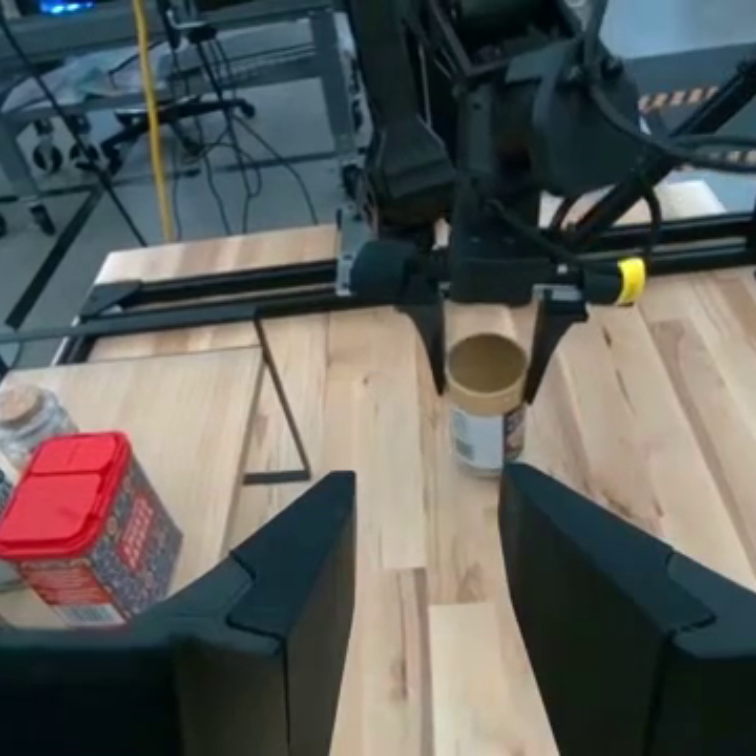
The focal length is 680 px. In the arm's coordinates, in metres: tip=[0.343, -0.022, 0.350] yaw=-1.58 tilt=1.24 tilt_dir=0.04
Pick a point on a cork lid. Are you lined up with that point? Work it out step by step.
Cork lid: at (22, 400)
Where the gripper would land if it went straight down: below the image
Error right in the image ≈ -0.227 m
Error up in the image ≈ 0.216 m
Image right, in the arm's axes = (cos(yaw), sin(yaw)) = (cos(-1.58), sin(-1.58)) = (-0.009, -1.000)
Image up, in the arm's axes = (-sin(yaw), cos(yaw)) = (1.000, -0.009)
Move = error right × image right + error up × image up = -0.227 × (-0.009, -1.000) + 0.216 × (1.000, -0.009) = (0.218, 0.225) m
Target = tip + move = (0.343, -0.022) + (0.218, 0.225) = (0.561, 0.203) m
Length of the move = √(0.218² + 0.225²) = 0.313 m
Lined up (within 0.02 m)? 0.313 ≥ 0.02, so no
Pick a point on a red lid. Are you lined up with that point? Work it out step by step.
Red lid: at (55, 515)
Where the gripper would land if it went straight down: below the image
Error right in the image ≈ -0.162 m
Error up in the image ≈ 0.115 m
Image right, in the arm's axes = (cos(yaw), sin(yaw)) = (cos(-1.58), sin(-1.58)) = (-0.009, -1.000)
Image up, in the arm's axes = (-sin(yaw), cos(yaw)) = (1.000, -0.009)
Move = error right × image right + error up × image up = -0.162 × (-0.009, -1.000) + 0.115 × (1.000, -0.009) = (0.116, 0.161) m
Target = tip + move = (0.343, -0.022) + (0.116, 0.161) = (0.459, 0.139) m
Length of the move = √(0.116² + 0.161²) = 0.198 m
Lined up (within 0.02 m)? 0.198 ≥ 0.02, so no
